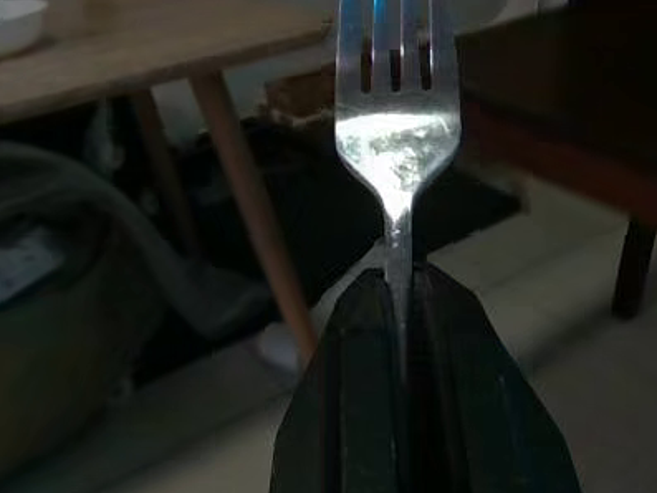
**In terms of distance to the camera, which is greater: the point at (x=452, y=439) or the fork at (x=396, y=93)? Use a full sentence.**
Checking the point at (x=452, y=439) against the fork at (x=396, y=93), the farther from the camera turns out to be the fork at (x=396, y=93).

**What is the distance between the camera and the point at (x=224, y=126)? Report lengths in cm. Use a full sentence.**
The range from the camera to the point at (x=224, y=126) is 84.0 centimeters.

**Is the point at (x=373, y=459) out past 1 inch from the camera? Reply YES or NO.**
YES.

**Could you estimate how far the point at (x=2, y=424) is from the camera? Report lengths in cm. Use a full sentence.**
Relative to the camera, the point at (x=2, y=424) sits at a depth of 90.8 centimeters.

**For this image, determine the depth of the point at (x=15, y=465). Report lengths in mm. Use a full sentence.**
Seen from the camera, the point at (x=15, y=465) lies at a depth of 982 millimeters.

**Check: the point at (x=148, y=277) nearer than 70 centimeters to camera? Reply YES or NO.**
NO.

